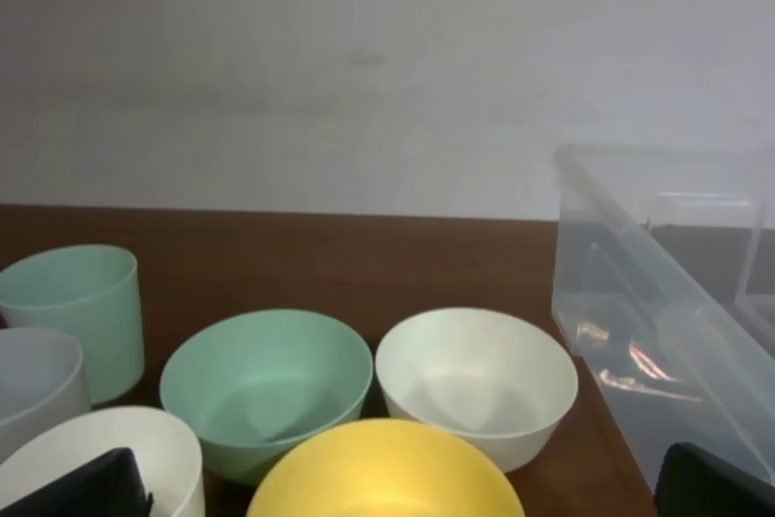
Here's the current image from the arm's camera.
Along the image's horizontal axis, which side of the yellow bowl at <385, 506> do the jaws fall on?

right

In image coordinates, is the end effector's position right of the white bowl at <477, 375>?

no

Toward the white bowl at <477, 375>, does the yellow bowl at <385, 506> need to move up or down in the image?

up

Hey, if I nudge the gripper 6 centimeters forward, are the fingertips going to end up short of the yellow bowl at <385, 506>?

yes

